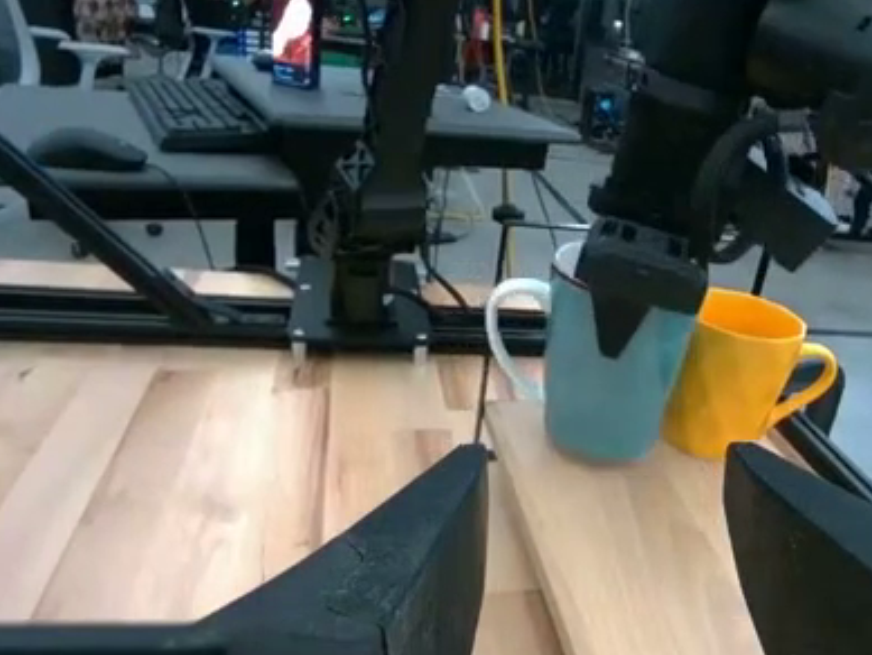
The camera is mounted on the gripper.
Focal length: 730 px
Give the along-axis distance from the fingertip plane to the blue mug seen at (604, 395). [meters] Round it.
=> 0.30 meters
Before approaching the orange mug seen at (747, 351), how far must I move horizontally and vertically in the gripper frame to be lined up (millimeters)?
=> 116 millimeters to the right, then 109 millimeters down
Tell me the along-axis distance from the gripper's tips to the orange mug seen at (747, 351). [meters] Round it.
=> 0.33 meters
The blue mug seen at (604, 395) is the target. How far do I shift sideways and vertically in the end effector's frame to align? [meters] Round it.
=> 0.02 meters to the right, then 0.13 meters down
